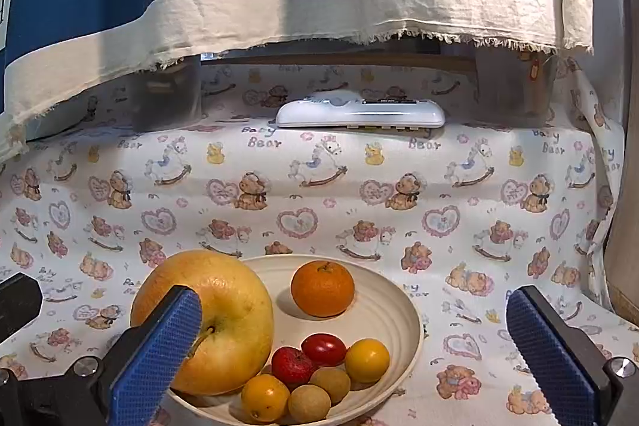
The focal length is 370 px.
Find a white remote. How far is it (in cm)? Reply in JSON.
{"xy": [326, 108], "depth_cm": 29.6}
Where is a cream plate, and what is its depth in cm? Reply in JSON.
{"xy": [383, 313], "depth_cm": 27.2}
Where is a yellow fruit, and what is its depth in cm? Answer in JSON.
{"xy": [366, 359], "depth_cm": 20.3}
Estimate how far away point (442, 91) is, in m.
0.41
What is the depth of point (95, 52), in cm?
22.8
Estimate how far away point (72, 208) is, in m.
0.29
